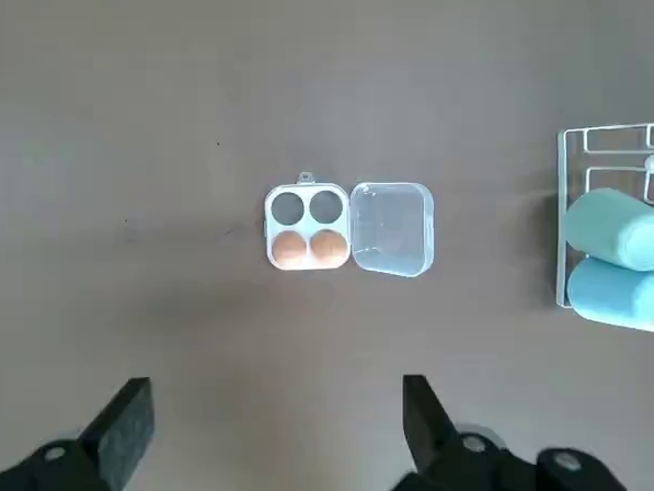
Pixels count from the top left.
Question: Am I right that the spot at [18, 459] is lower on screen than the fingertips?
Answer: yes

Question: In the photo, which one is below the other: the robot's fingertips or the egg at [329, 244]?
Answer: the robot's fingertips

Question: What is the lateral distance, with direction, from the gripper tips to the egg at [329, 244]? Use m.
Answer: right by 0.036 m

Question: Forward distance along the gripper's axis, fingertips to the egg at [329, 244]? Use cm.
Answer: 35.3 cm

